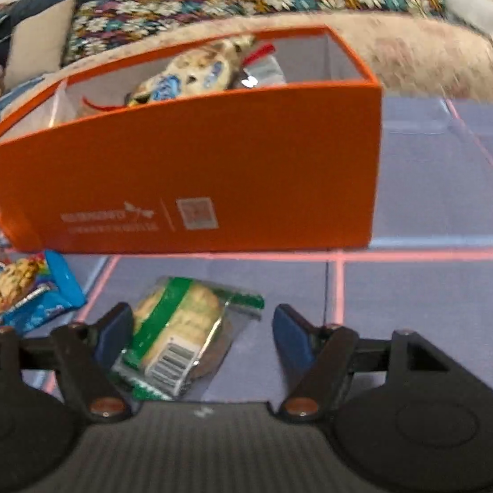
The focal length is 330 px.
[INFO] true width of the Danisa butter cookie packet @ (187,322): 44 millimeters
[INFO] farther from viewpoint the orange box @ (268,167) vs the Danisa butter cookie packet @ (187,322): the orange box
